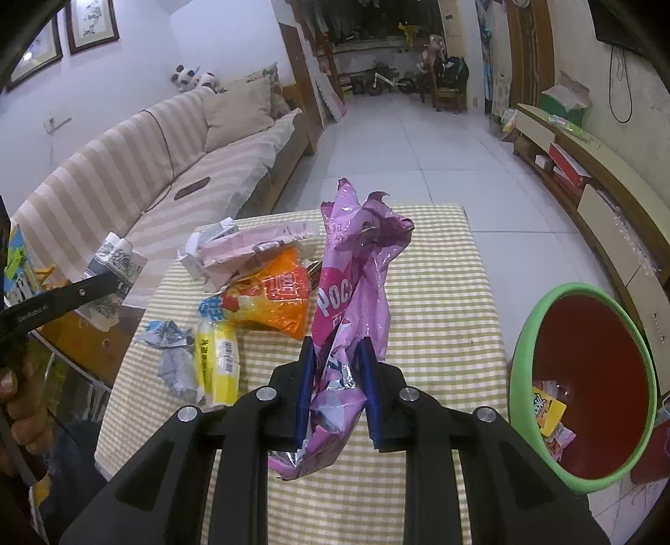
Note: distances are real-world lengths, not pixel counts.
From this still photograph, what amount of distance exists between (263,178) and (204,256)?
79.5cm

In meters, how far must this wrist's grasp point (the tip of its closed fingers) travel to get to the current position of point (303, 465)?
0.06

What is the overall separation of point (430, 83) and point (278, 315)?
314.0cm

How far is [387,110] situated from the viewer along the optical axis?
8.119 ft

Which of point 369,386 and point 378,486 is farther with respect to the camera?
point 378,486

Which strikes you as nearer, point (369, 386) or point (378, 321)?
point (369, 386)

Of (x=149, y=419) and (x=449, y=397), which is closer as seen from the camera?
(x=449, y=397)

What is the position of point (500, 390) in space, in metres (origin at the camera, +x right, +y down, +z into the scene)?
(0.162, 0.106, 0.199)

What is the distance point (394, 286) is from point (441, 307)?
0.06m

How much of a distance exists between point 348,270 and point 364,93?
178.69 inches

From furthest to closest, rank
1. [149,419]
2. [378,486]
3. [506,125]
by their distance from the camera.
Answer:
[506,125] → [149,419] → [378,486]

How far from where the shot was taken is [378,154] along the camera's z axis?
161.3cm

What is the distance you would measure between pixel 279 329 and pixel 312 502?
0.604ft

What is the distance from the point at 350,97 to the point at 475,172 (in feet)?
10.93

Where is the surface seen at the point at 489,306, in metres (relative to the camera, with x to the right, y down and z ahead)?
(0.179, 0.028, 0.261)

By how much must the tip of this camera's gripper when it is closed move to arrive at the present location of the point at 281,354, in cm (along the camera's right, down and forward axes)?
(-6.2, 4.4, 14.8)

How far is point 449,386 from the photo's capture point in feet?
0.71

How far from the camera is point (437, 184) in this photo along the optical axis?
1.24m

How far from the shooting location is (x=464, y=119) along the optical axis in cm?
200.3

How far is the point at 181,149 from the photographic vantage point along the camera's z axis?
110.1cm

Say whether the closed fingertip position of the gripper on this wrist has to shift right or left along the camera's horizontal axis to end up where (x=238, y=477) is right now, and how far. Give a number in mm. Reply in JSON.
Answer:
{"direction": "left", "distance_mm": 24}

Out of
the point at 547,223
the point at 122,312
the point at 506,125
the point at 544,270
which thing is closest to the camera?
the point at 122,312

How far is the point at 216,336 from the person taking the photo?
0.27 meters

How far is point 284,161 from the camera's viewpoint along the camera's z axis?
3.937 feet

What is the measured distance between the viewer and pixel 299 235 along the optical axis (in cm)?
32.9

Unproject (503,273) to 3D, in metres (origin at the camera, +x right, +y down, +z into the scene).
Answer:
(0.617, -0.034, 0.806)

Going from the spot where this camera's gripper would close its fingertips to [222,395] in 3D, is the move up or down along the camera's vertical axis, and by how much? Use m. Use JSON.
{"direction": "down", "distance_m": 0.072}
